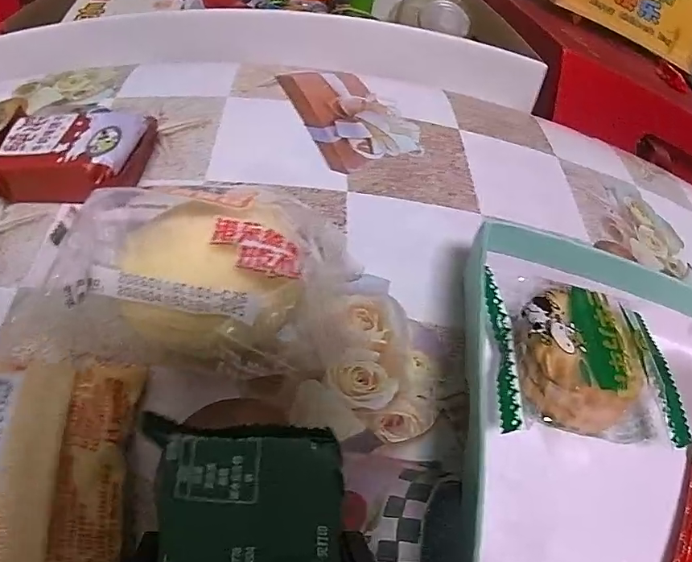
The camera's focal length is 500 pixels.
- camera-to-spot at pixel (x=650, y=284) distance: 0.18 metres.
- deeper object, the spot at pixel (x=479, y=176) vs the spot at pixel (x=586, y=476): The spot at pixel (x=479, y=176).
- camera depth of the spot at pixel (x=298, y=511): 0.10 metres.
